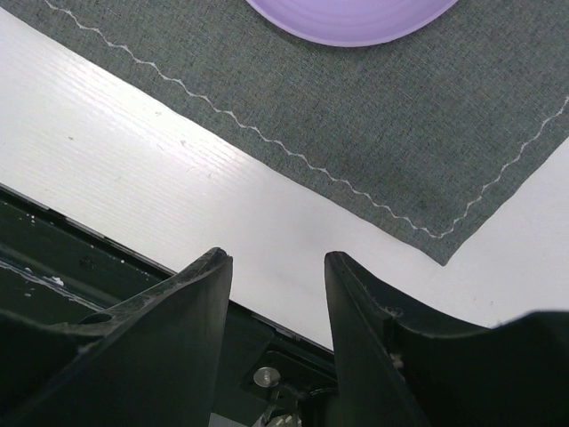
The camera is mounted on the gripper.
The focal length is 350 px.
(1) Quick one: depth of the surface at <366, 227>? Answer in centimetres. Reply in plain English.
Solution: The surface at <366, 227> has a depth from the camera of 31.6 cm.
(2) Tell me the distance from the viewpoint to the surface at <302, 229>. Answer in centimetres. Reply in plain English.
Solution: The distance between the lens and the surface at <302, 229> is 31.7 cm.
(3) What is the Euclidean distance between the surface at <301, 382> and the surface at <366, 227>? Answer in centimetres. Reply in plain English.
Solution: The surface at <301, 382> and the surface at <366, 227> are 20.4 cm apart.
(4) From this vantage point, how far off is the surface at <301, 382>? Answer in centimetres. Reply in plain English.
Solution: From the lens, the surface at <301, 382> is about 39.6 cm away.
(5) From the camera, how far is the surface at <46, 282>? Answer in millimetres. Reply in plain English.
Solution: The surface at <46, 282> appears at a camera distance of 334 mm.
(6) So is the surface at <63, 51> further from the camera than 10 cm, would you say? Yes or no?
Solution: yes
